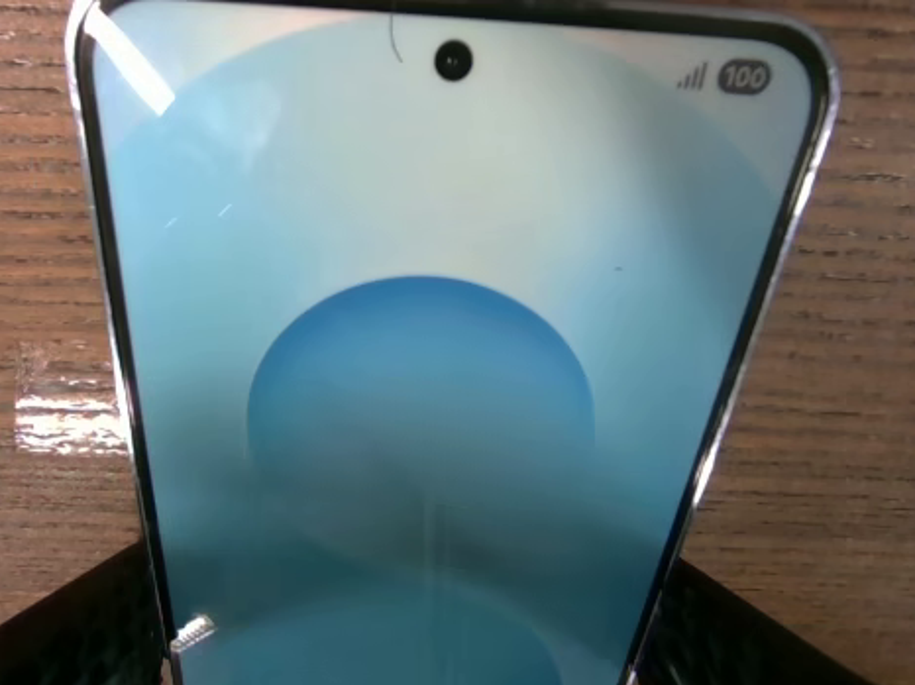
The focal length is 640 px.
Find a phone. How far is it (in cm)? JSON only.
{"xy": [448, 203], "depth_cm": 6.2}
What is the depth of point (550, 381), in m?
0.070
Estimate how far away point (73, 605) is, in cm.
7.2
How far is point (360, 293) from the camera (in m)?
0.066
